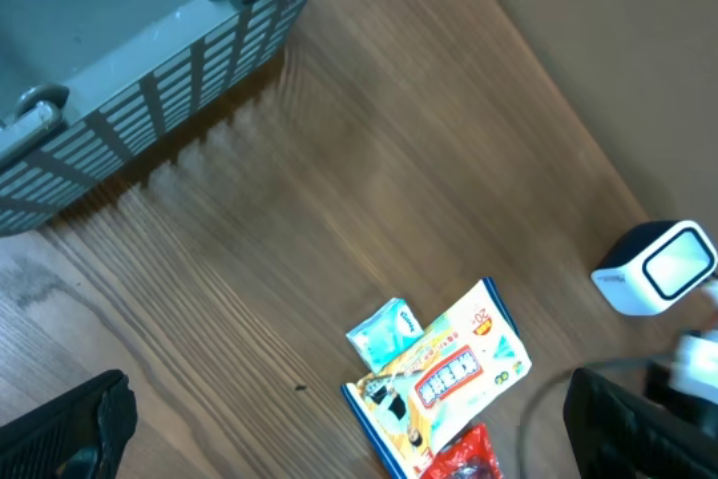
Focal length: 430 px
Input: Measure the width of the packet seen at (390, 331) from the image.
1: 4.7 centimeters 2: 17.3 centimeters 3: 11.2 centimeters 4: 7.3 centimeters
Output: 4
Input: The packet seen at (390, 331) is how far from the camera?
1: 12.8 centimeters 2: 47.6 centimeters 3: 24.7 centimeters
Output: 2
